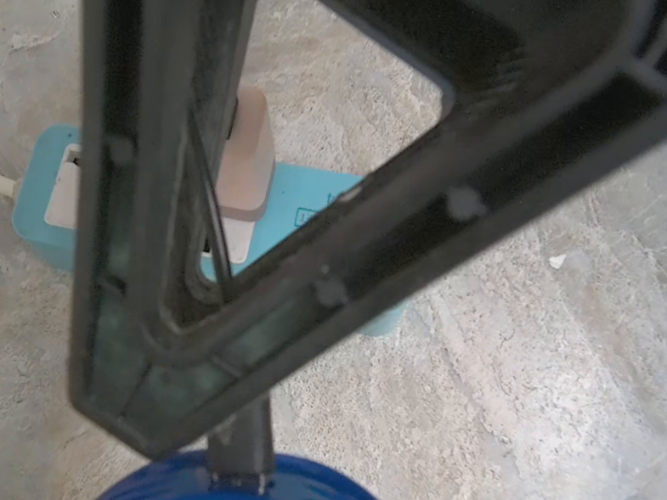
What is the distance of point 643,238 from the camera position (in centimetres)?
25.7

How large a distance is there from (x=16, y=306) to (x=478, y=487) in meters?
0.197

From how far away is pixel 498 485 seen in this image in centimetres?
21.7

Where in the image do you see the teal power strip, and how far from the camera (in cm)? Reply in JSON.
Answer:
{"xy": [45, 179], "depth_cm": 21.1}

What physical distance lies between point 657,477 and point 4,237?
10.77 inches

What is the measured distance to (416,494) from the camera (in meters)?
0.214

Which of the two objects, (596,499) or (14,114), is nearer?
(596,499)

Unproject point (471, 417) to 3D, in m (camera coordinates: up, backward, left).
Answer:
(-0.061, -0.225, -0.051)

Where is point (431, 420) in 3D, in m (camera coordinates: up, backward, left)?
(-0.062, -0.223, -0.036)

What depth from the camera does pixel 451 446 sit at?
8.69 inches

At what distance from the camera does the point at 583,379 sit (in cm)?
23.3

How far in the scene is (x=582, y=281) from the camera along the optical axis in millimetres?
248

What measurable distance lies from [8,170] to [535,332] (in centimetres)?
23.4

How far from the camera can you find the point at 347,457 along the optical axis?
21.6 centimetres

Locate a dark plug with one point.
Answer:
(241, 455)

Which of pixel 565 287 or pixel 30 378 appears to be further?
pixel 565 287

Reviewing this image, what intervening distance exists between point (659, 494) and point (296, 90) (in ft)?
0.677

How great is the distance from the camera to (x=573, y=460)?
0.223 m
